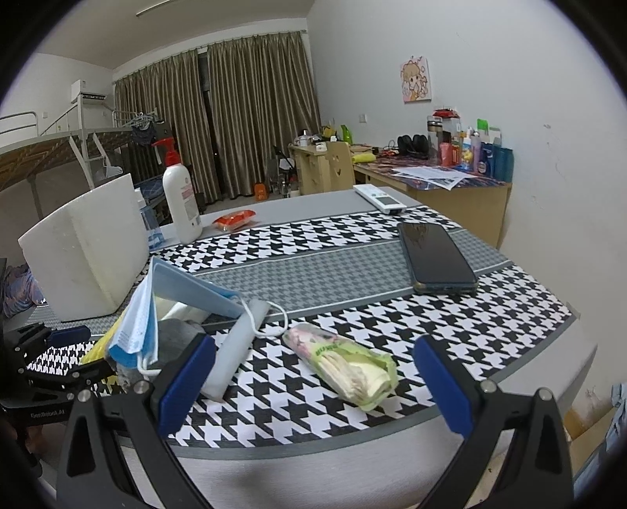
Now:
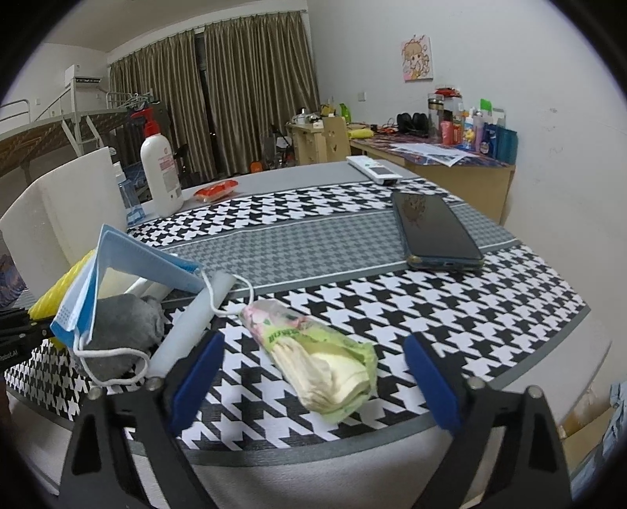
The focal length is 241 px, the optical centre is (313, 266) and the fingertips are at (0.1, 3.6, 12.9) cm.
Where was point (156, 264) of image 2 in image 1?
[203, 293]
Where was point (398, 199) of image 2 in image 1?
[404, 228]
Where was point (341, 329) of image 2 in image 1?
[363, 344]
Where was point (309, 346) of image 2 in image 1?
[346, 357]
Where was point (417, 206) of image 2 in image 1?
[420, 235]
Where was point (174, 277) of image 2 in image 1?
[218, 305]
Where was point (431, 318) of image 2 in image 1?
[434, 333]
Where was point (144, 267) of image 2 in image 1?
[190, 295]
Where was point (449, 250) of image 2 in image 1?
[448, 276]
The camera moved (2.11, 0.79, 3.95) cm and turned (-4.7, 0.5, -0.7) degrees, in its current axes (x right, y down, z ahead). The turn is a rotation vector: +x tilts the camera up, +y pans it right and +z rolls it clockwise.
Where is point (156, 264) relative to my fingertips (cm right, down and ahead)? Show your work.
Match in image 1: (203, 293)
Lens distortion: too large to triangulate
Depth ≈ 16.4 cm
Right of the camera ≈ -12.6 cm
Down from the camera ≈ -0.2 cm
From the fingertips = (right, down, depth) - fingertips = (-12.6, -0.2, 16.4) - (0.1, 3.6, 12.9) = (-12.7, -3.8, 3.5) cm
Would the fingertips close on that exact spot? no
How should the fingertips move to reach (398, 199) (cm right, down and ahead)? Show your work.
Match in image 1: (404, 228)
Lens distortion: too large to triangulate
Depth ≈ 28.9 cm
Right of the camera ≈ 11.0 cm
Down from the camera ≈ -8.8 cm
From the fingertips = (right, down, depth) - fingertips = (11.0, -8.8, 28.9) - (0.1, 3.6, 12.9) = (10.9, -12.4, 16.0) cm
Would the fingertips close on that exact spot? no
